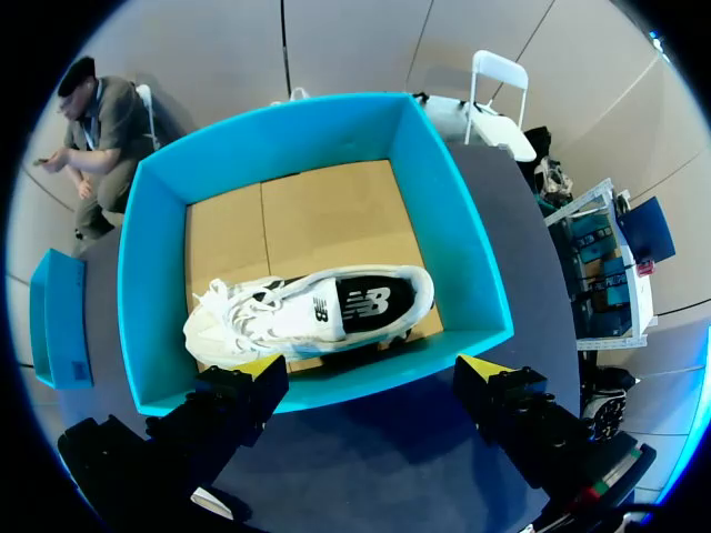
How far away does point (333, 419) sit from the point where this was shot, in inches?
10.3

What distance is point (463, 221) from the camera at, in inches?
8.4

Point (418, 284) closer than point (449, 428)?
yes

In three-dimensional space, how far apart are point (333, 419) and point (559, 193), in inches?
69.2

